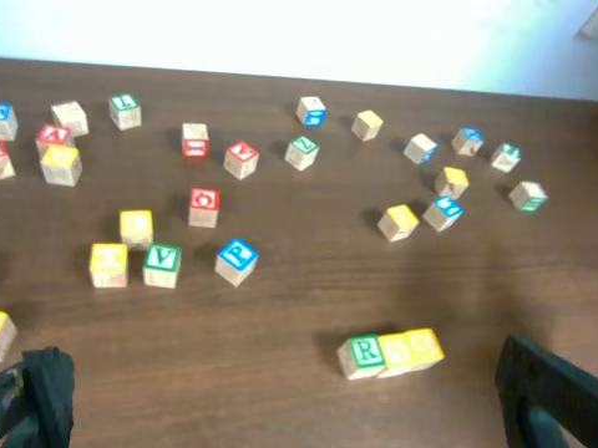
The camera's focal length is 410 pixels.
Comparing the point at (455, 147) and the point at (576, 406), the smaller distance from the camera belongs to the point at (576, 406).
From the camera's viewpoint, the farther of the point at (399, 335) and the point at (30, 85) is the point at (30, 85).
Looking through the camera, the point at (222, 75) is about 26 inches away.
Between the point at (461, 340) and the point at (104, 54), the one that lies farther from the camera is the point at (104, 54).
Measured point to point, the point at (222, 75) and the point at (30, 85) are 11 inches apart.
